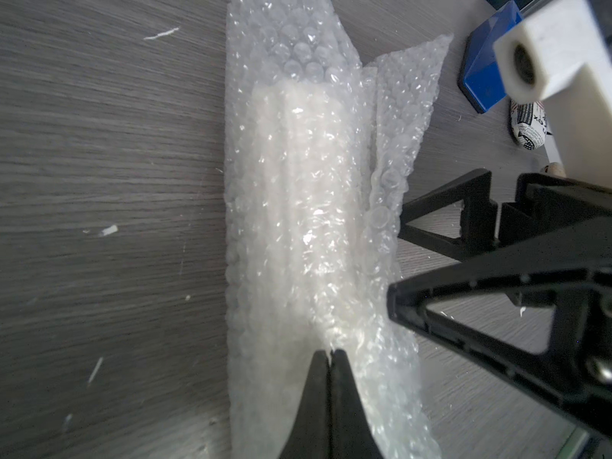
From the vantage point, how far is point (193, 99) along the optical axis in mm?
158

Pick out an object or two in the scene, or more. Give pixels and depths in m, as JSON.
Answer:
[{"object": "vase", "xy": [301, 179], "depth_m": 0.104}]

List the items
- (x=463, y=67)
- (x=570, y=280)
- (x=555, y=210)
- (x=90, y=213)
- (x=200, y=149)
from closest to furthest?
(x=570, y=280), (x=555, y=210), (x=90, y=213), (x=200, y=149), (x=463, y=67)

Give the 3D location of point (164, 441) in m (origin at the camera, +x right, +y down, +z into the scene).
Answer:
(-0.063, 0.089, 0.122)

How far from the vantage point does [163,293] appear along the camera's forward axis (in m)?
0.133

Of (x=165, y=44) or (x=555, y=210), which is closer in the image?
(x=555, y=210)

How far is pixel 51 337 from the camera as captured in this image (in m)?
0.112

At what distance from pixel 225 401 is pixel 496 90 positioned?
0.449 metres

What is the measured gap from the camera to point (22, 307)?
11.0 centimetres

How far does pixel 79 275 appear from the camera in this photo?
119mm

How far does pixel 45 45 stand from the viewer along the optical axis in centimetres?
12.9

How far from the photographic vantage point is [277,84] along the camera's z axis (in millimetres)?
111

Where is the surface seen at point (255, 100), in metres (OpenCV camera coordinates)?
(-0.022, -0.054, 0.116)

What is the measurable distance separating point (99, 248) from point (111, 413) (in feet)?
0.217

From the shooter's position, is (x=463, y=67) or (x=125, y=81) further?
(x=463, y=67)

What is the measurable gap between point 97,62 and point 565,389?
237 millimetres

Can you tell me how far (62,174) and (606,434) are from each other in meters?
0.222

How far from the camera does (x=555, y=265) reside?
6.9 centimetres
